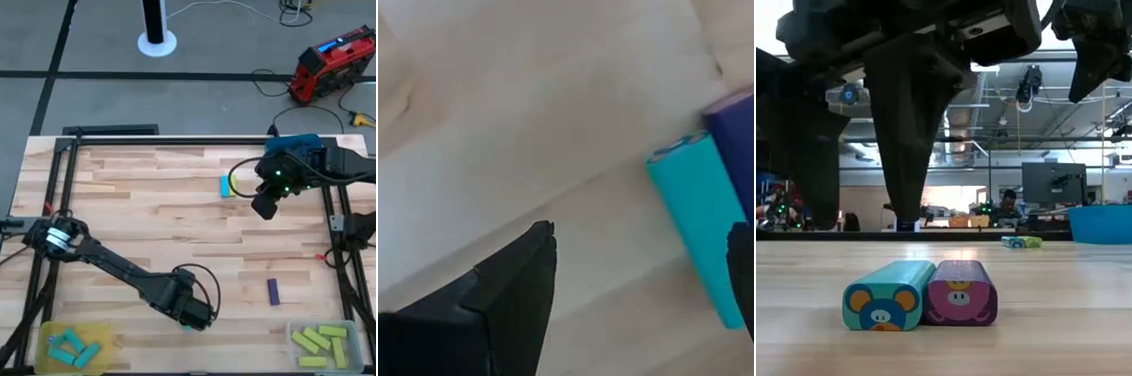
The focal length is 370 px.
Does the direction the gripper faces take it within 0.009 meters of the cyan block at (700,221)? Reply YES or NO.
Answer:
NO.
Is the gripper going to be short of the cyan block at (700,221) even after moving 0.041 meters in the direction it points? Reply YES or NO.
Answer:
NO.
